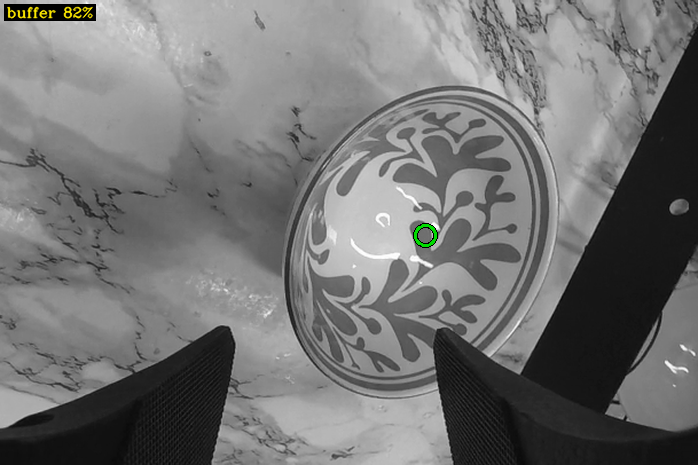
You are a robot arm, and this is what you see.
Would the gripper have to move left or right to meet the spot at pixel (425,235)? The spot at pixel (425,235)? right.
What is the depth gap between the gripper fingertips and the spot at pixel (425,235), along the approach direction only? I'd say 0.066 m.
